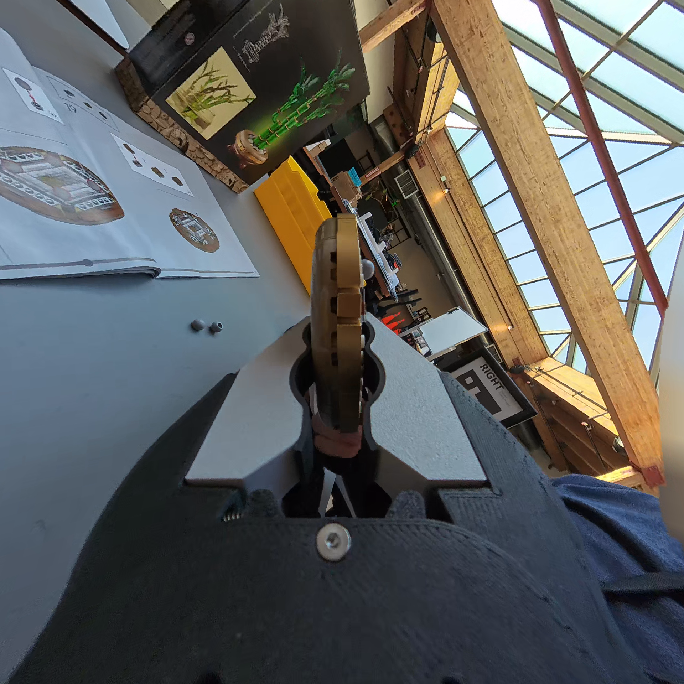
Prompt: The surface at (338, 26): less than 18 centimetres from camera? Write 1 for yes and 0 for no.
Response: 0

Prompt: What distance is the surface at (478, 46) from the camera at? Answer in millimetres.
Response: about 3611 millimetres

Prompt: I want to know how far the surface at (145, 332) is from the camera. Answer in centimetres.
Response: about 20.0 centimetres

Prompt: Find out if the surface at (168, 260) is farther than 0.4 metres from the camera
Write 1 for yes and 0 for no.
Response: 0

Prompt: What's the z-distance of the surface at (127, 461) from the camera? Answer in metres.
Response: about 0.153 metres

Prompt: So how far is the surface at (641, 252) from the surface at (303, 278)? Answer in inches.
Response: about 208.3 inches

